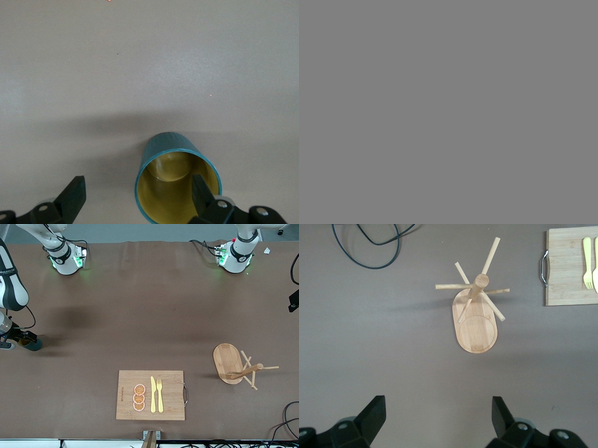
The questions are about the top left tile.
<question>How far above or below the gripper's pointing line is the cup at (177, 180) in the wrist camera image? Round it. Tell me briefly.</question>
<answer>Just 0.05 m down.</answer>
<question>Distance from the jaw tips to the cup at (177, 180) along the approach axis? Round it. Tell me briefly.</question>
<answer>Roughly 0.09 m ahead of the tips.</answer>
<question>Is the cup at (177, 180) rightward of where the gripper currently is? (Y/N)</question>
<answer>Y</answer>
